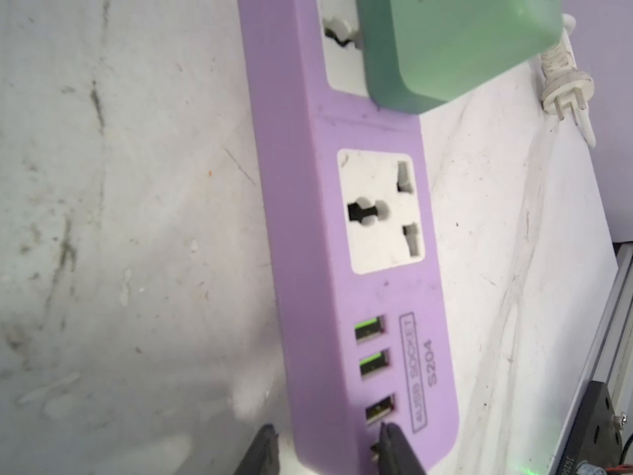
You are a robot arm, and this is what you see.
Suppose a robot must pull the green plug, not push it, so it ends up further off-centre in the image. Which side of the green plug should the gripper hold, left or right? Answer: right
If the purple power strip tows the green plug behind it, which way is the pair heading in the image, left or right? Answer: left
If each object's y is its pixel distance from the top edge of the image, which is farther from zero, the green plug or the purple power strip? Answer: the purple power strip
